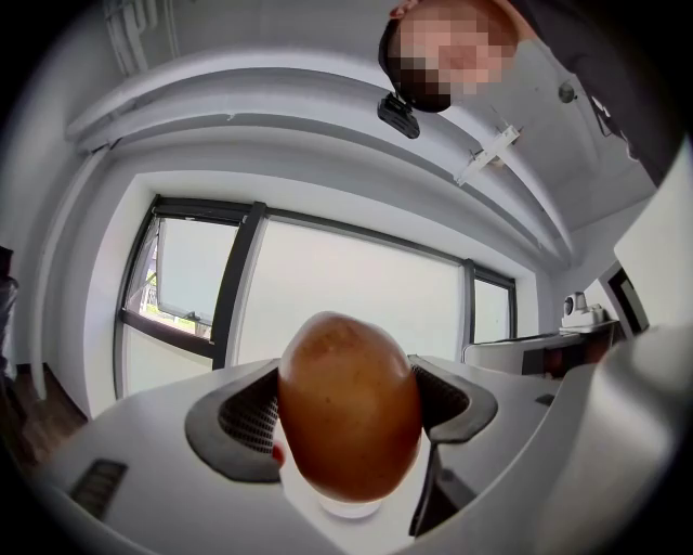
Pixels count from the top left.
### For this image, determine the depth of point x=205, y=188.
About 28.5 inches.

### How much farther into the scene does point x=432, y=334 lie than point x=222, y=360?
Point x=432, y=334 is farther by 16.9 inches.

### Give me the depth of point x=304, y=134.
26.1 inches or so.

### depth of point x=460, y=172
Maybe 26.9 inches.

